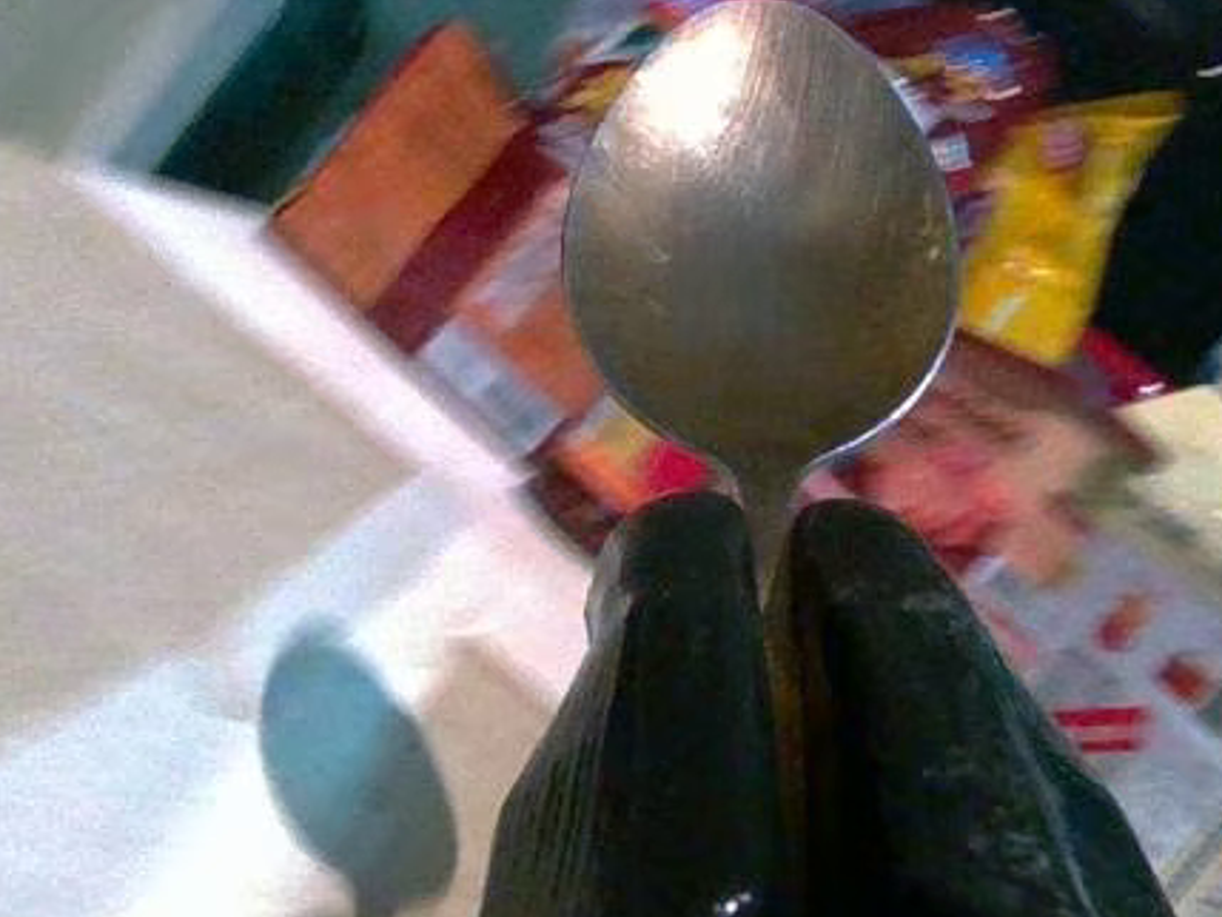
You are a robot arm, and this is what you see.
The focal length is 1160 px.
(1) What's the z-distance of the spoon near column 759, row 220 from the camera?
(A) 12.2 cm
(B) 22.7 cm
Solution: A
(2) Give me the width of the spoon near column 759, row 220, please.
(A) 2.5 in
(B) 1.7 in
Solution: B
